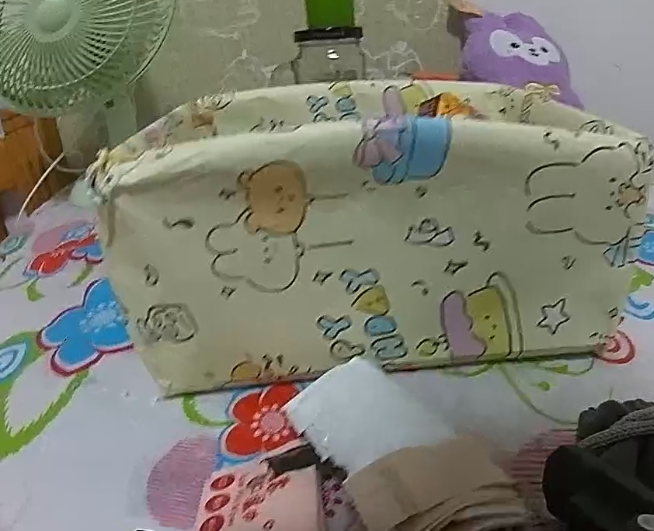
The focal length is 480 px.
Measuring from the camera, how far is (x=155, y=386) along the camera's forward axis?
192 mm

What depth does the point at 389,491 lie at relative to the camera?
9.6 cm

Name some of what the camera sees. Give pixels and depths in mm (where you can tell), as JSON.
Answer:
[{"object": "green fan", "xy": [67, 11]}, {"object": "green lid", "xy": [330, 8], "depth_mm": 447}, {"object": "beige folded cloth", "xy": [439, 508], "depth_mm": 86}, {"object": "pale yellow fabric box", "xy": [377, 244], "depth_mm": 153}, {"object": "white rolled cloth", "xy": [361, 415], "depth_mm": 133}]

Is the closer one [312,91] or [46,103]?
[312,91]

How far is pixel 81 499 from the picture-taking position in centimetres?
14.0

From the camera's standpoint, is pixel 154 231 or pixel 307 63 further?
pixel 307 63

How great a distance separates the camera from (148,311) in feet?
0.516

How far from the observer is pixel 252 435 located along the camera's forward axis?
161 millimetres

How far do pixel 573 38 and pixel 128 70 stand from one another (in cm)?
56.7

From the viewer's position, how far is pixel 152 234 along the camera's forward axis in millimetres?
142

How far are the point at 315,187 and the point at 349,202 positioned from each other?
0.011m

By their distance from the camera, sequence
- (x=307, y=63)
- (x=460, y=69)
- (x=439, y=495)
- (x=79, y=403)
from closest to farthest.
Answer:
(x=439, y=495) < (x=79, y=403) < (x=307, y=63) < (x=460, y=69)

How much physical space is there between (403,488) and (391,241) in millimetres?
81

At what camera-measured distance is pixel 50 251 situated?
361 millimetres

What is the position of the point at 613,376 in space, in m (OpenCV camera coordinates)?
(0.120, 0.040, 0.171)

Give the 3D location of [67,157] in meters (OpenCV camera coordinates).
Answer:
(-0.367, -0.177, 0.609)

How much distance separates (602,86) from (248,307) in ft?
2.252

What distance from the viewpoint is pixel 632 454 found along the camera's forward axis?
97mm
